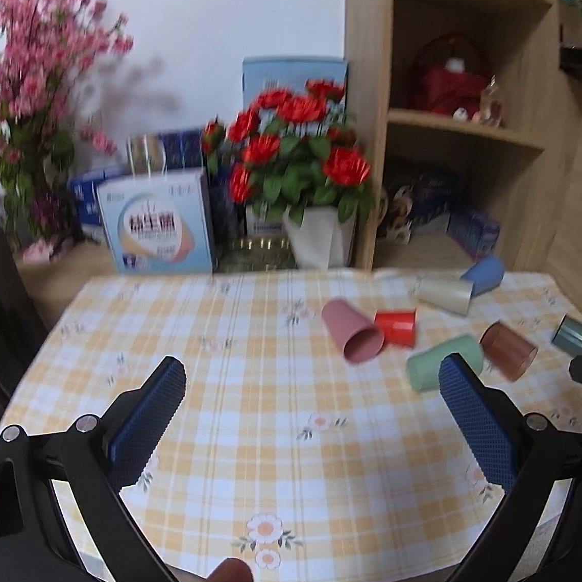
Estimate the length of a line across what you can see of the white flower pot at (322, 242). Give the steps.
Real size ~ 13.6 cm
Opposite edges: (289, 238), (353, 236)
Apparent size = sqrt((353 - 289)**2 + (238 - 236)**2) = 64 px
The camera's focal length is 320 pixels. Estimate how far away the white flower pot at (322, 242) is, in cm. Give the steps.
Distance from the camera = focal length * real size / apparent size = 320 * 13.6 / 64 = 68.0 cm
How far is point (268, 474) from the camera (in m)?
0.311
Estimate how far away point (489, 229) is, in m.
0.756
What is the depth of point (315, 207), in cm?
57.9
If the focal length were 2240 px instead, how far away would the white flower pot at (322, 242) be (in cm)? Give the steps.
Distance from the camera = focal length * real size / apparent size = 2240 * 13.6 / 64 = 476.0 cm
